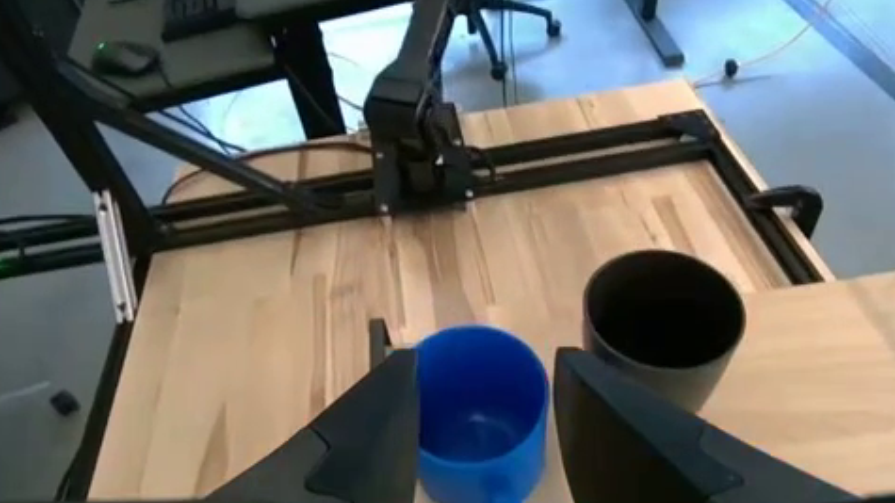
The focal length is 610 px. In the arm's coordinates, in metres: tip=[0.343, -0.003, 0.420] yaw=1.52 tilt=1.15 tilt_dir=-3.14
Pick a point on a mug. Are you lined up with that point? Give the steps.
Mug: pixel (479, 422)
Going straight down, the gripper lands: below the image
Gap right in the image ≈ -0.016 m
Gap up in the image ≈ 0.148 m
Image right, in the arm's axes = (cos(yaw), sin(yaw)) = (cos(1.52), sin(1.52)) = (0.051, 0.999)
Image up, in the arm's axes = (-sin(yaw), cos(yaw)) = (-0.999, 0.051)
Move = gap right · image right + gap up · image up = -0.016 · (0.051, 0.999) + 0.148 · (-0.999, 0.051) = (-0.149, -0.008) m
Target = tip + move = (0.343, -0.003) + (-0.149, -0.008) = (0.194, -0.011) m
Length of the move = √((-0.149)² + (-0.008)²) = 0.149 m
Lined up (within 0.02 m)? 0.149 ≥ 0.02, so no
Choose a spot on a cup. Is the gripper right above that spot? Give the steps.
Cup: pixel (664, 323)
Going straight down, the gripper lands: below the image
Gap right in the image ≈ 0.095 m
Gap up in the image ≈ 0.157 m
Image right, in the arm's axes = (cos(yaw), sin(yaw)) = (cos(1.52), sin(1.52)) = (0.051, 0.999)
Image up, in the arm's axes = (-sin(yaw), cos(yaw)) = (-0.999, 0.051)
Move = gap right · image right + gap up · image up = 0.095 · (0.051, 0.999) + 0.157 · (-0.999, 0.051) = (-0.152, 0.103) m
Target = tip + move = (0.343, -0.003) + (-0.152, 0.103) = (0.191, 0.100) m
Length of the move = √((-0.152)² + 0.103²) = 0.184 m
Lined up (within 0.02 m)? 0.184 ≥ 0.02, so no
